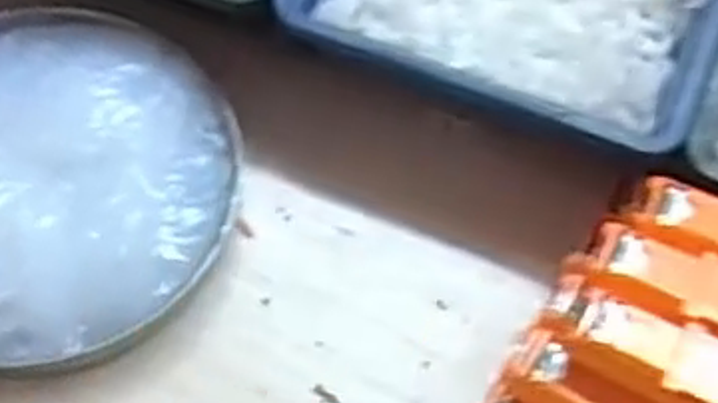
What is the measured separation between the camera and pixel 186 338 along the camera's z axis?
0.404 meters

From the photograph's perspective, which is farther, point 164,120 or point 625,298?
point 164,120

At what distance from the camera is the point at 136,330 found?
15.13 inches

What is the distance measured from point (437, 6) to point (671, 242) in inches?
4.64

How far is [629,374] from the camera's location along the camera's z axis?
1.134 ft

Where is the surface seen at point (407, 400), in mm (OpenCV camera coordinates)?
(16, 66, 393)

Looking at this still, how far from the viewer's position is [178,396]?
392 mm

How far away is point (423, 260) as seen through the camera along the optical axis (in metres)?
0.419

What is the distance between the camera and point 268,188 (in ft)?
1.407

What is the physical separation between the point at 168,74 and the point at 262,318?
3.79 inches

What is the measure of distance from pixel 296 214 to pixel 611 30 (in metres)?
0.129

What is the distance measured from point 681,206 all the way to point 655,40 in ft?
0.228

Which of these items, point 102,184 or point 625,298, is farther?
point 102,184

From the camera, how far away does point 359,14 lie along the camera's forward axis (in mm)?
414

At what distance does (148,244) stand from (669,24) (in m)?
0.196

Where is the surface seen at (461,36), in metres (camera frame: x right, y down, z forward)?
(0.036, -0.058, 0.410)

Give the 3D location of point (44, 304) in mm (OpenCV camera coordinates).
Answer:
(-104, 34, 382)

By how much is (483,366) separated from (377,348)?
0.036m

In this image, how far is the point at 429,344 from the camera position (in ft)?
1.322

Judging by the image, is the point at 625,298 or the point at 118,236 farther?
the point at 118,236
